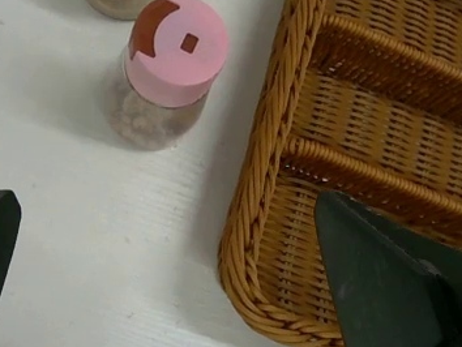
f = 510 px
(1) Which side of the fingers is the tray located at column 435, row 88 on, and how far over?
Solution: 17.5 cm right
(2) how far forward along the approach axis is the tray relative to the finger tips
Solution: 16.4 cm
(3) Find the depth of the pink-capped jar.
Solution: 23.5 cm
